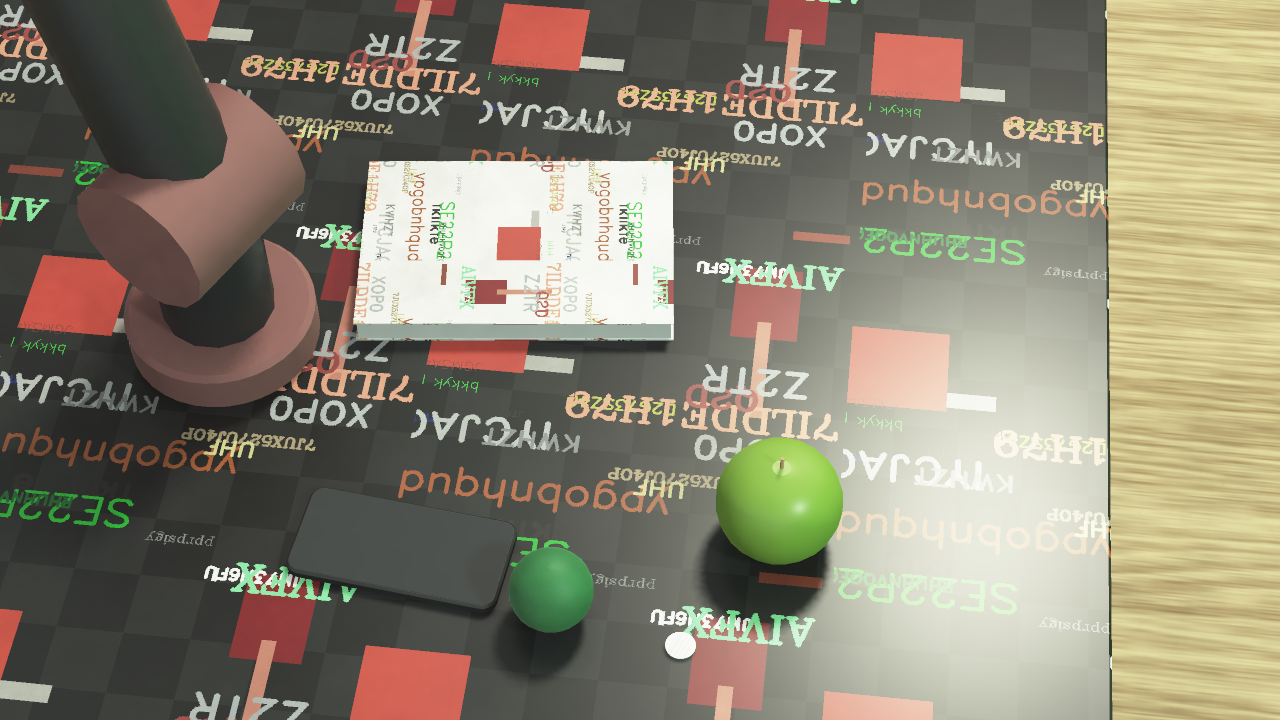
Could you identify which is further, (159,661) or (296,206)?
(296,206)

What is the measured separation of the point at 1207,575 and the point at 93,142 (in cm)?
113.6

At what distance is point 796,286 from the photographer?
165.2 centimetres

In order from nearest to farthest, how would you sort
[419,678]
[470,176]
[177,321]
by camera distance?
[419,678], [177,321], [470,176]

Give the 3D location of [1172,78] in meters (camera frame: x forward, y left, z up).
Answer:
(2.622, -0.606, 0.320)

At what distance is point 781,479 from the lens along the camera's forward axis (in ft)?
4.79

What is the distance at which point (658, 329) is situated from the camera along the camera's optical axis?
5.300 feet

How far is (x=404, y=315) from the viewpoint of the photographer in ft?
5.29

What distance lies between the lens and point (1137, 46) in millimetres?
2653

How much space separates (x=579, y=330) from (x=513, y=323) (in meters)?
0.05

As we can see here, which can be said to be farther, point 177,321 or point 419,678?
point 177,321

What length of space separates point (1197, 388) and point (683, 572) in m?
1.01

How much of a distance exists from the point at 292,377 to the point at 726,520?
333mm

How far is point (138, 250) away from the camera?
4.866 ft

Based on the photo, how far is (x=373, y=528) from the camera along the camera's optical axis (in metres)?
1.52

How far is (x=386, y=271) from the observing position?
1.64 m

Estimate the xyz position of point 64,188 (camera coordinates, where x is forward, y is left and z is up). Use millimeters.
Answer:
(1712, 428, 127)
